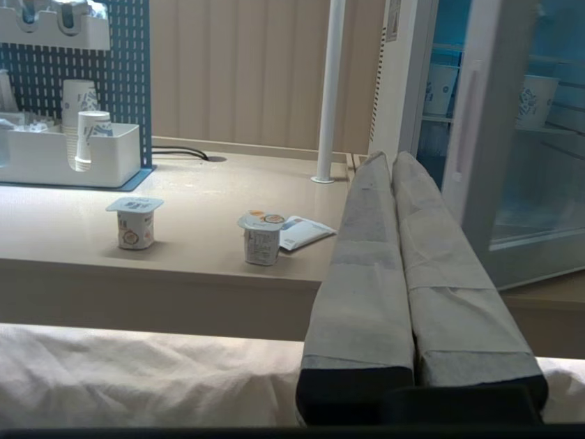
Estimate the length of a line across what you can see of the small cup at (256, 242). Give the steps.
Real span: about 7.2 cm
Edges: (252, 263), (263, 212)
Span in pixels = sqrt((263 - 252)^2 + (263 - 212)^2) = 52 px
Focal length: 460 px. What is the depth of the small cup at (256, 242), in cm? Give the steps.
Depth = focal length * real span / span in pixels = 460 * 7.2 / 52 = 63.7 cm
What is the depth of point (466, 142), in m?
0.531
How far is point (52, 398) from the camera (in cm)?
80.6
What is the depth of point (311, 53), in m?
1.200
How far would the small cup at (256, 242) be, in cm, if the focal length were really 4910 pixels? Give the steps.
Depth = focal length * real span / span in pixels = 4910 * 7.2 / 52 = 679.8 cm
